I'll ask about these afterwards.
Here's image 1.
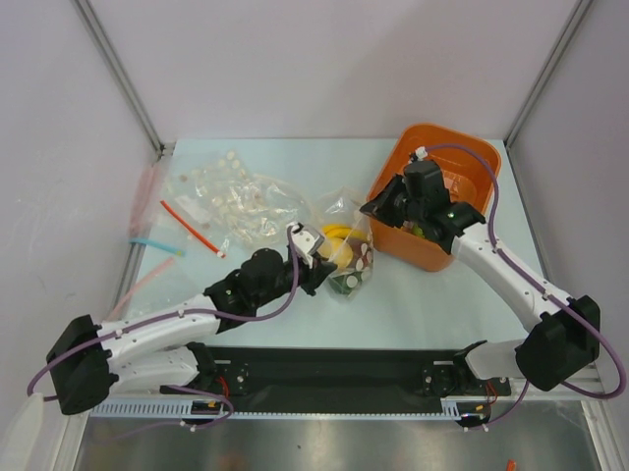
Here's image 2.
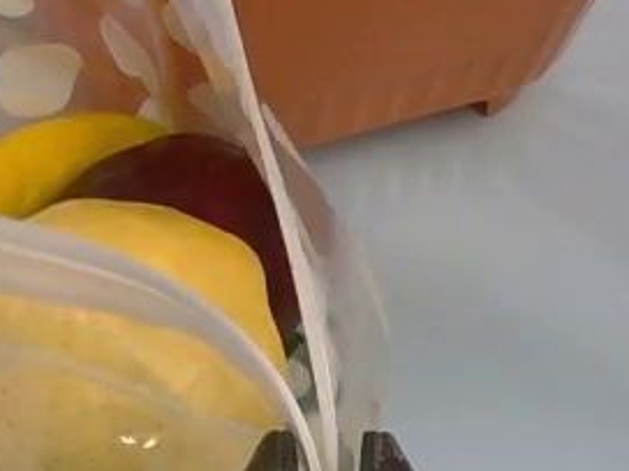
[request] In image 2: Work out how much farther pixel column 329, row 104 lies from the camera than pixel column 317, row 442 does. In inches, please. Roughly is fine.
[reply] 9 inches
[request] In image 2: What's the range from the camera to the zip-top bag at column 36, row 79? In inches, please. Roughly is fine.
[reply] 11 inches
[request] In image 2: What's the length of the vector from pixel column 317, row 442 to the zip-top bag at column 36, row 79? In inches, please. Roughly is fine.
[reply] 7 inches
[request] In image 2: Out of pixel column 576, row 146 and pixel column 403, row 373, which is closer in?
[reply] Pixel column 403, row 373
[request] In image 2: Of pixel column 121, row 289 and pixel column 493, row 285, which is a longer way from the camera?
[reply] Pixel column 493, row 285
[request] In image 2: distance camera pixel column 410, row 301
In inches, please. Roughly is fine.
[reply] 15 inches
